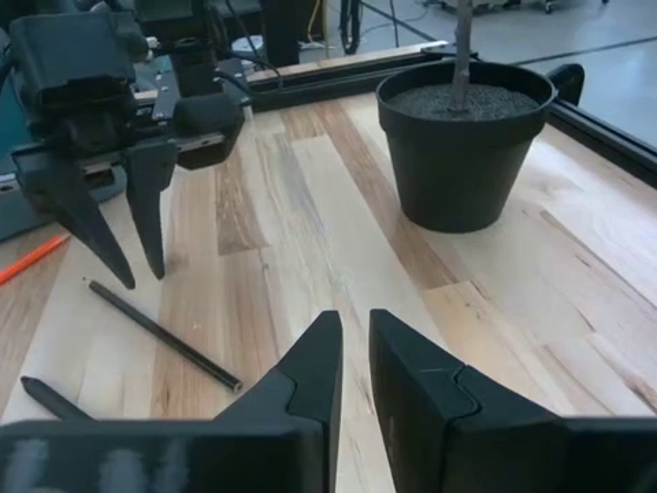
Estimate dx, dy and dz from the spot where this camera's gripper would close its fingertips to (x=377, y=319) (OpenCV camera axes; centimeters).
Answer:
(0.5, -0.2, -0.7)

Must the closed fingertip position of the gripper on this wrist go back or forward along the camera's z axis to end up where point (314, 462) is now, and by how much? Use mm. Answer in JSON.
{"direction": "back", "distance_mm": 63}

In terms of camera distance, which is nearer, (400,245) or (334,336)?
(334,336)

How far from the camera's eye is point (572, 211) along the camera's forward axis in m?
0.36

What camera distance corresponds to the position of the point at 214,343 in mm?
282

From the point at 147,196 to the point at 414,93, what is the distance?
0.735ft

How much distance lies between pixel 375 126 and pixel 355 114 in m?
0.05

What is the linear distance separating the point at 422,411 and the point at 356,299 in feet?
0.76

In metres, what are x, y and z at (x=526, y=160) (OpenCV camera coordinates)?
(0.187, -0.081, 0.427)

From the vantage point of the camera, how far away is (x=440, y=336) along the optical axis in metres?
0.27

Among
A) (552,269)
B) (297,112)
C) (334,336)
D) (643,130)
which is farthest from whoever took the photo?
(643,130)

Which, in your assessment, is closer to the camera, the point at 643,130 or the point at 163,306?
the point at 163,306

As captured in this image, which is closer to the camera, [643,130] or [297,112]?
[297,112]

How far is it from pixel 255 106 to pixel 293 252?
1.009ft

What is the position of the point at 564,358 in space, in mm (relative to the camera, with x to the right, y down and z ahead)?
(132, 63, 253)

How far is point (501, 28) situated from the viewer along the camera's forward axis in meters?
3.83

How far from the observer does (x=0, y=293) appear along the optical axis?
33.7 centimetres

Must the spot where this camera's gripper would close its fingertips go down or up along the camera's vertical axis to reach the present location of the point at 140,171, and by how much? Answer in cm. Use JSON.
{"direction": "up", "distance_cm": 6.3}

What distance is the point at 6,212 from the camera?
378 mm

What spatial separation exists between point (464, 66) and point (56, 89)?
250 millimetres

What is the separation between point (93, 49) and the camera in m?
0.21

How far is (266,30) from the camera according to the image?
92.9 centimetres

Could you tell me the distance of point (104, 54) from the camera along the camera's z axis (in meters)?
0.21

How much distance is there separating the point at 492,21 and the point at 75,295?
4520 millimetres

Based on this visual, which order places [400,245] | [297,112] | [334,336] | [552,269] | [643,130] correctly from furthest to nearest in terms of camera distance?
[643,130]
[297,112]
[400,245]
[552,269]
[334,336]

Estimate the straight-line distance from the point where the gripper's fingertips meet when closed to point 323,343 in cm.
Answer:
2.6

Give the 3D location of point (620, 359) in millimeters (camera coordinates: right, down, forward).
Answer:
(161, 62, 250)
